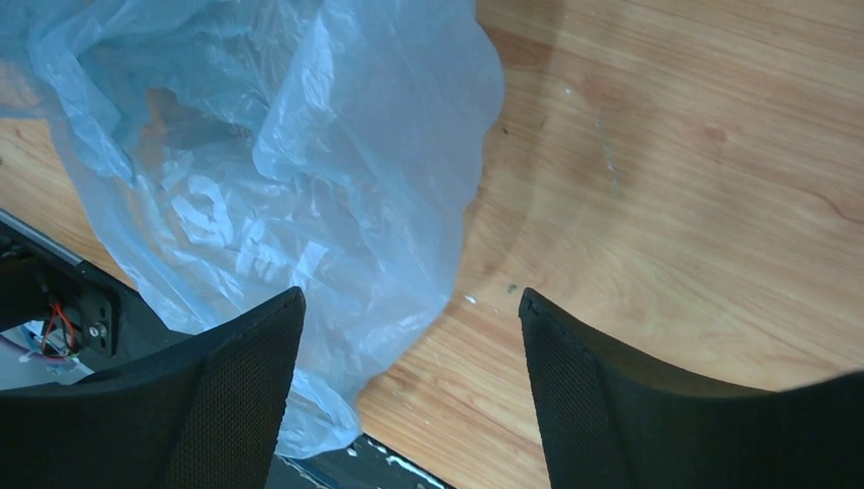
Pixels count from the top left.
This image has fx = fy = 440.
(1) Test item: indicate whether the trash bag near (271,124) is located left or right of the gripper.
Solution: Left.
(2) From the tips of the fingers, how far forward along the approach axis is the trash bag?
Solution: 4.6 cm.
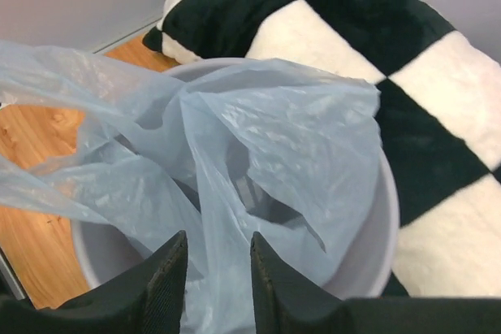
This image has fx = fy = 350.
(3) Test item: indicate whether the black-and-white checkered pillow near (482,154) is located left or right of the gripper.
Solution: Right.
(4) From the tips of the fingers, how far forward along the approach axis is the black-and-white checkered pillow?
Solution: 18.7 cm.
